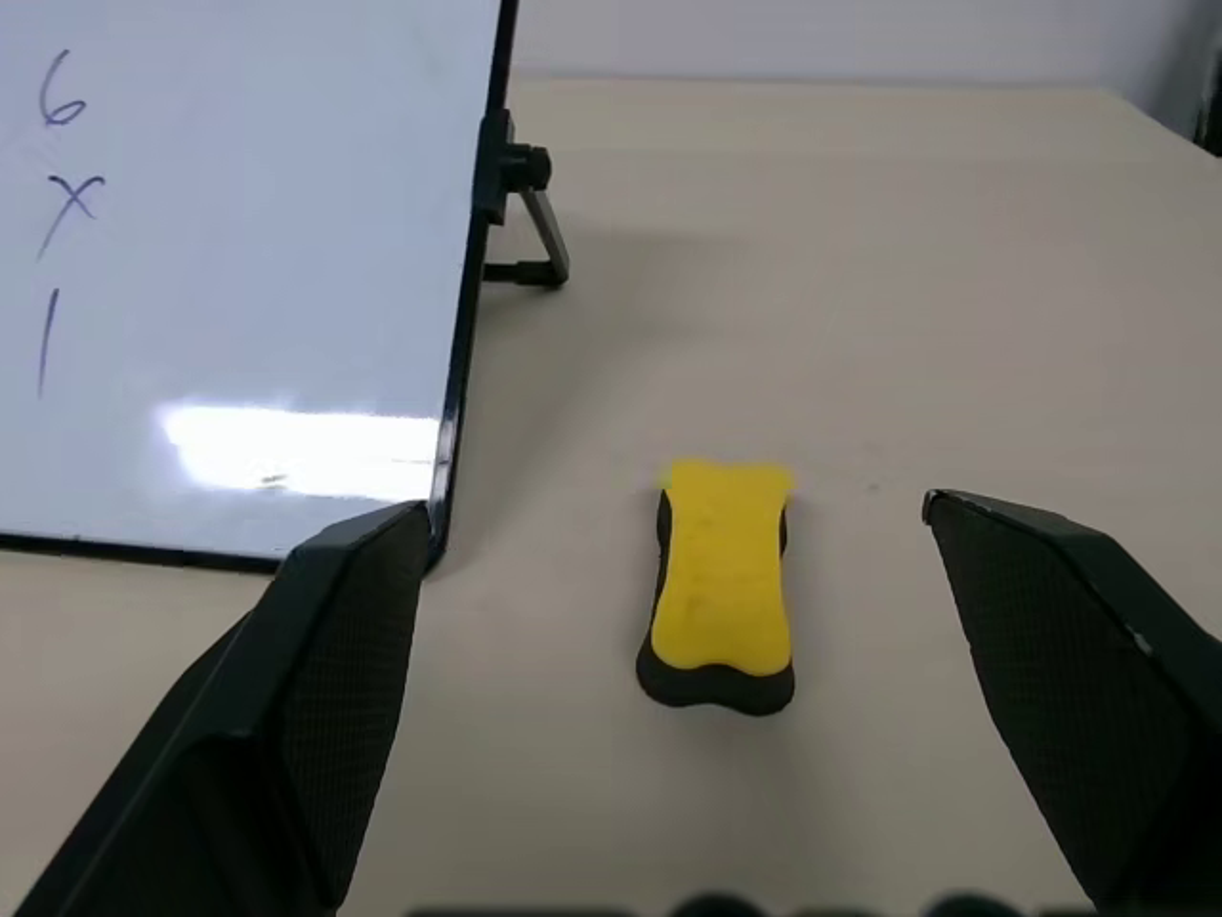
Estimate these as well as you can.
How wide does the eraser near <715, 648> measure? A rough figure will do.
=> About 3 centimeters.
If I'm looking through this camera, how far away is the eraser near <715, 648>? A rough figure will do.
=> 18 centimeters from the camera.
